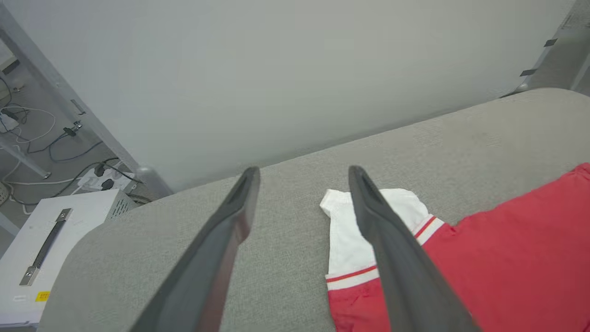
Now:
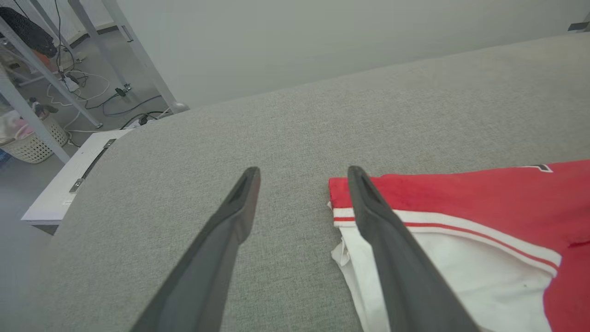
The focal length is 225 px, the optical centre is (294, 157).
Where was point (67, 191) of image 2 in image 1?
[17, 284]
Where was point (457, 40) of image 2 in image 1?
[424, 94]
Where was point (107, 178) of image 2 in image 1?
[76, 317]
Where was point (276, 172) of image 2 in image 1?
[281, 314]
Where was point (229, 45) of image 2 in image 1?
[201, 112]
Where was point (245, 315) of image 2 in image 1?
out of view
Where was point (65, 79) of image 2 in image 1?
[1, 116]
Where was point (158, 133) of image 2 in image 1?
[131, 246]
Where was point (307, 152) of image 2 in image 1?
[310, 283]
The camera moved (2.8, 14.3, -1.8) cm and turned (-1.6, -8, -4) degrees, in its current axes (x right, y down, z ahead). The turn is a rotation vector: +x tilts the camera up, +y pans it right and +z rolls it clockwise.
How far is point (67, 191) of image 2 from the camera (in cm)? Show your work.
In image 1: (17, 284)
Lens distortion: too large to triangulate
Depth ≈ 58.1 cm
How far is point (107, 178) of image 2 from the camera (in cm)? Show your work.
In image 1: (76, 317)
Lens distortion: too large to triangulate
Depth ≈ 31.7 cm
